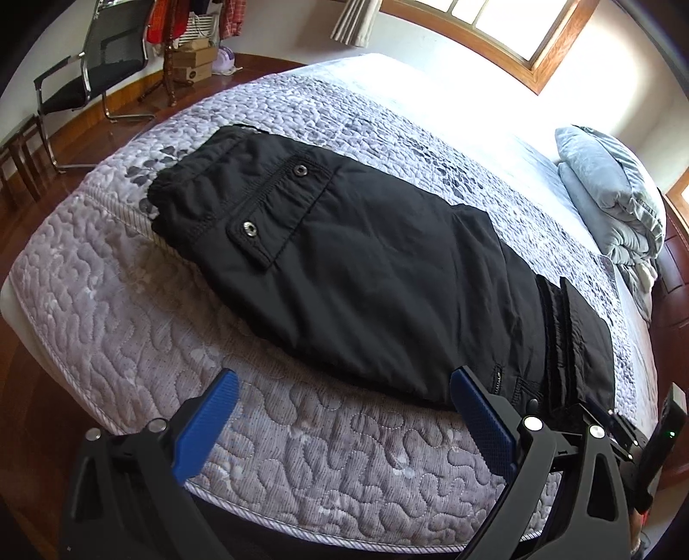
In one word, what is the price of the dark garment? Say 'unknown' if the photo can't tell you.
Unknown
Of point <530, 161> and the quilted mattress @ <129, 323>, which lies nearer to the camera? Return JSON.
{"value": "quilted mattress @ <129, 323>"}
Depth of point <404, 159> from the viewer, in inches? Return JSON.
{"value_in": 16.0}
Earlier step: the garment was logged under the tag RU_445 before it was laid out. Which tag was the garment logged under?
RU_445
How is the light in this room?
Bright light comes in through the window and washes out the far side of the bed.
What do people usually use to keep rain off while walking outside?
An umbrella
Estimate how far the quilted mattress @ <129, 323> lies from point <188, 269> in the physical scene. Measure in inches. Return JSON.
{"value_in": 2.7}
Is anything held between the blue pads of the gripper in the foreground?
No, the space between the blue pads is empty.
